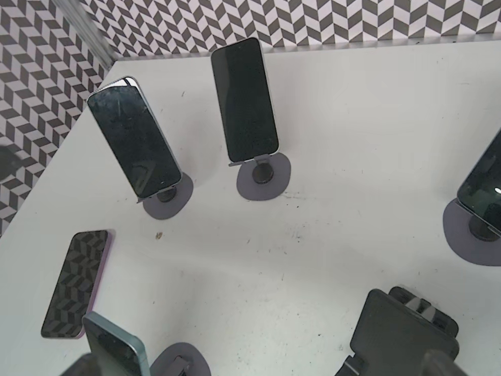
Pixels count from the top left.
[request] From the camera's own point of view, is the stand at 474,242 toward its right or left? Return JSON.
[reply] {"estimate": "right"}
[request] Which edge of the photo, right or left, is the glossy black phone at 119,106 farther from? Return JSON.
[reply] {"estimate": "right"}
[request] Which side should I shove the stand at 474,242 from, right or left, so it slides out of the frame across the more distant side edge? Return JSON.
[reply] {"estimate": "right"}
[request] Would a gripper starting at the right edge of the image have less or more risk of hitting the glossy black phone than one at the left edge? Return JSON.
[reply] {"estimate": "less"}
